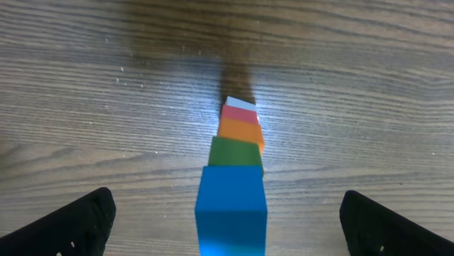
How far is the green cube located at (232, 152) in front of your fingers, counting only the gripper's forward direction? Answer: 27 millimetres
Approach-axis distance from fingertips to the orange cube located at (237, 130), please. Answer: 48 millimetres
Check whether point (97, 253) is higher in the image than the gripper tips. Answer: no
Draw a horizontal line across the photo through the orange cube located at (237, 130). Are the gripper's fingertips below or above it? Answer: below
